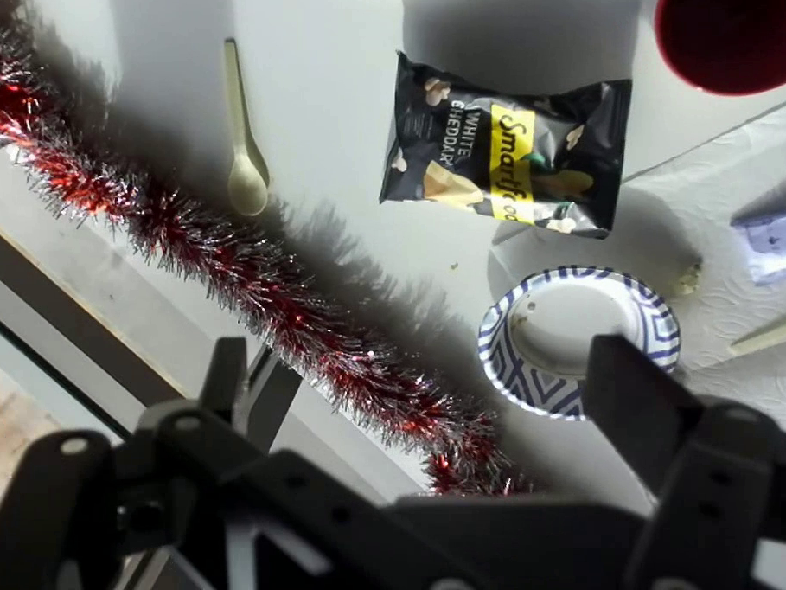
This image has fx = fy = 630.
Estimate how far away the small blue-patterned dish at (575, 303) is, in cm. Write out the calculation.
Actual size ≈ 14.0 cm
Opposite edges: (493, 383), (655, 292)
Apparent size = √((655 − 493)² + (383 − 292)²) = 186 px
Depth = focal length × actual size / apparent size = 630 × 14.0 / 186 = 47.4 cm
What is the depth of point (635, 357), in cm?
14.1
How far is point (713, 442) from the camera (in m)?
0.104
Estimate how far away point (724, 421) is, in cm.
11.4
